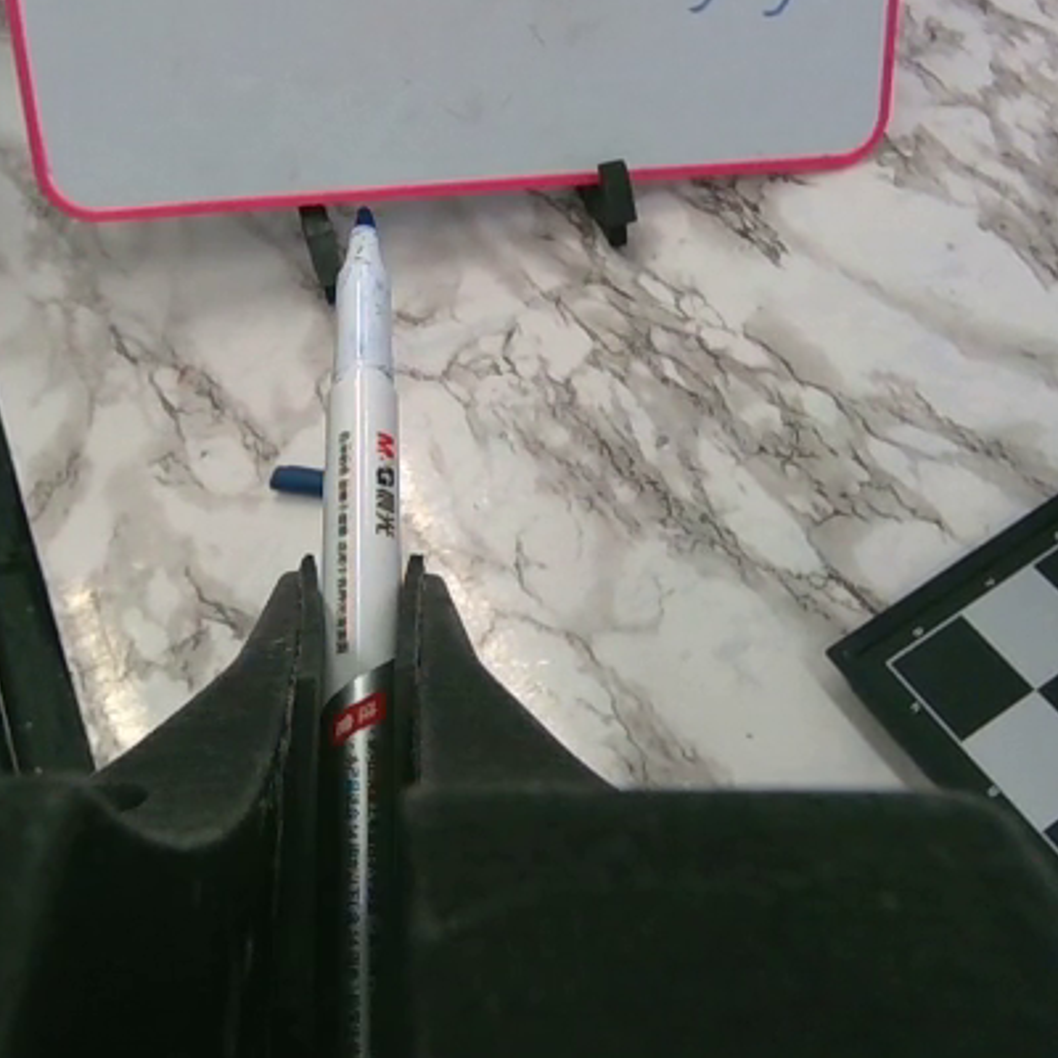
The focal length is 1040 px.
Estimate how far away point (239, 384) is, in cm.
50.4
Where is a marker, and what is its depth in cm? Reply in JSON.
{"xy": [363, 488], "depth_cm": 13.3}
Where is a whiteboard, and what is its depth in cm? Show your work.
Position in the image: (263, 11)
Edges: (11, 21), (897, 21)
Size in pixels = 897 − 11 = 886 px
True size ≈ 41.8 cm
Distance from the camera = focal length × true size / size in pixels = 1040 × 41.8 / 886 = 49.1 cm
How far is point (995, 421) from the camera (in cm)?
44.6
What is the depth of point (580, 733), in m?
0.40
